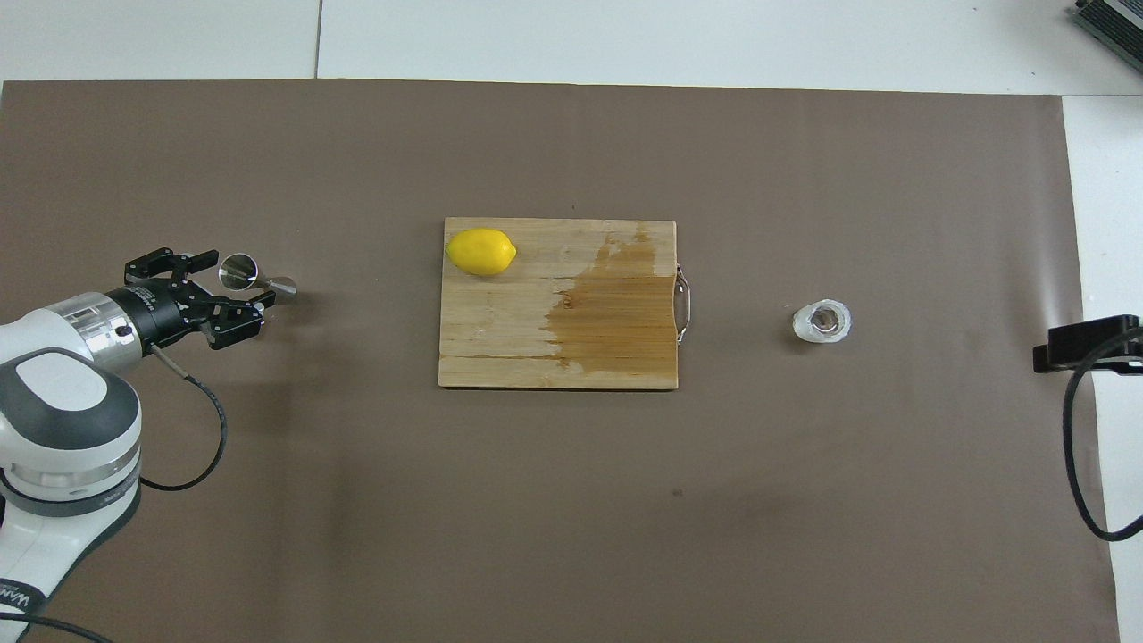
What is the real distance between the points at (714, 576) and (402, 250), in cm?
63.5
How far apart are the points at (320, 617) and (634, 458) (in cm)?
47.3
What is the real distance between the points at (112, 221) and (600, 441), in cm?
77.9
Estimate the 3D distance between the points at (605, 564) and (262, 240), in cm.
67.2
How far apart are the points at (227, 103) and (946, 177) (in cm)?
109.3
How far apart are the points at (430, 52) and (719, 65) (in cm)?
44.4
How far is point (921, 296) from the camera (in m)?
0.891
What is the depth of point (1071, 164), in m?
0.923
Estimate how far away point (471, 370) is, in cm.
85.2
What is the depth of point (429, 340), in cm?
87.8
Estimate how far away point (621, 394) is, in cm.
86.5
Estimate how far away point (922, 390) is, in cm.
87.3
